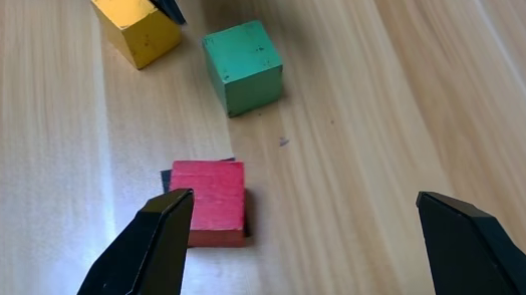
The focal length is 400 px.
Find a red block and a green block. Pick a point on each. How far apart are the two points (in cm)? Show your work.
Red block: pixel (216, 182), depth ≈ 22.0 cm
Green block: pixel (243, 59), depth ≈ 25.0 cm
Difference across the image ≈ 7.9 cm
Depth difference = 25.0 - 22.0 = 3.0 cm
Distance = √(difference across the image² + depth difference²) = √(7.9² + 3.0²) = 8.5 cm
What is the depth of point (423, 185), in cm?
27.1
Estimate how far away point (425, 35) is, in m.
0.32
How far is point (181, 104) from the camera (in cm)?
28.2
